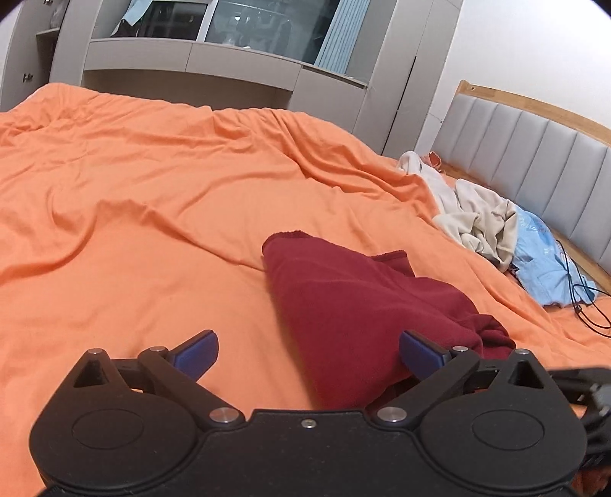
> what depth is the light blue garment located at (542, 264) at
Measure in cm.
55.5 centimetres
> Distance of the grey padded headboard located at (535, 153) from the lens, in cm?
88.3 centimetres
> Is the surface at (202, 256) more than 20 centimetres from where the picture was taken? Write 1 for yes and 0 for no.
1
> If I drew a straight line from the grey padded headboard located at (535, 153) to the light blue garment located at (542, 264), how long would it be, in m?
0.695 metres
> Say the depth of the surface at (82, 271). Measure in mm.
251 millimetres
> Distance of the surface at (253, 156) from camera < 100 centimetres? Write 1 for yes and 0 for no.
1
